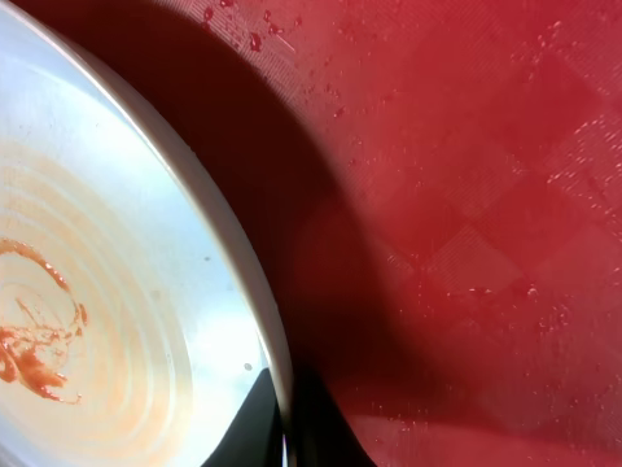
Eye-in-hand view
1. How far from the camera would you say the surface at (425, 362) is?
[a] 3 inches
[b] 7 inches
[a] 3 inches
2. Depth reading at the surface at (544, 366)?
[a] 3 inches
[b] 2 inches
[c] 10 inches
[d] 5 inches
[a] 3 inches
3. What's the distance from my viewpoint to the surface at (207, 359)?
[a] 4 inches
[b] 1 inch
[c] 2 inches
[a] 4 inches
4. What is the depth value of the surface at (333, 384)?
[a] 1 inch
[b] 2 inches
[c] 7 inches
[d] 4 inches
[d] 4 inches
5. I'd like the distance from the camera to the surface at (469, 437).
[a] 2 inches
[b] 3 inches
[b] 3 inches
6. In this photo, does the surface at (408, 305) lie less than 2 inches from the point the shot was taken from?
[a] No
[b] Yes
[a] No
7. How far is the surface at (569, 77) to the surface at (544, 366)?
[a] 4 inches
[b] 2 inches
[b] 2 inches
